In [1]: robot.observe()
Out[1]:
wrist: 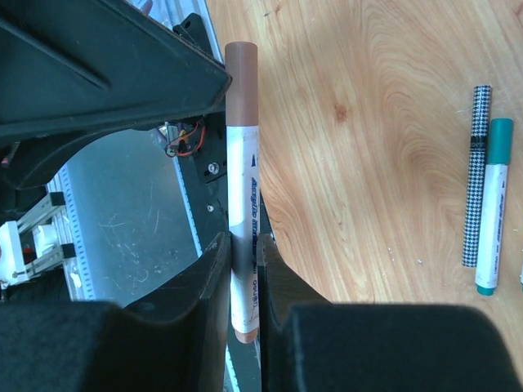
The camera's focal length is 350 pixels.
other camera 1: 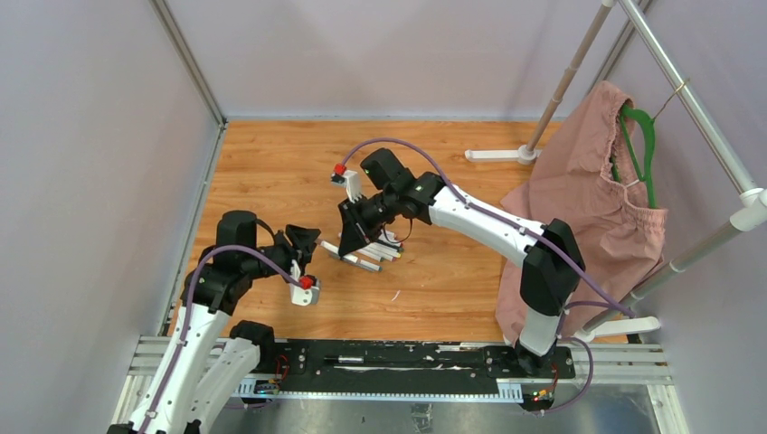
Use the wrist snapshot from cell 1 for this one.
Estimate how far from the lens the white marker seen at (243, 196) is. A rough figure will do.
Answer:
0.14 metres.
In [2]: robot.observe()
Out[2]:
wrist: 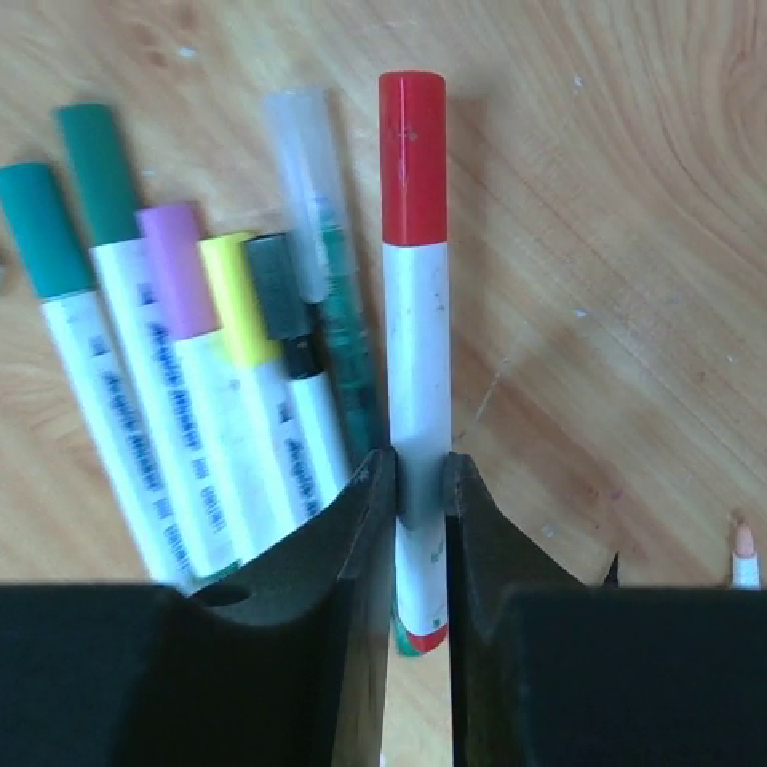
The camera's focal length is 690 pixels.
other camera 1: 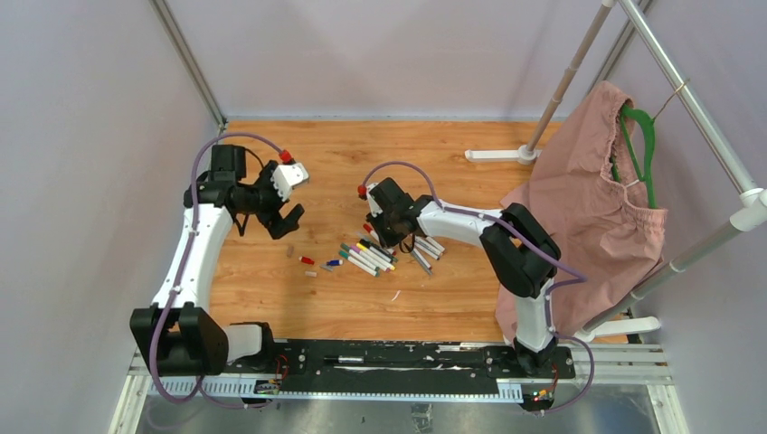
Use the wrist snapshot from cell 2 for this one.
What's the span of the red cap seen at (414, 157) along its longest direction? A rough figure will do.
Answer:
0.03 metres.
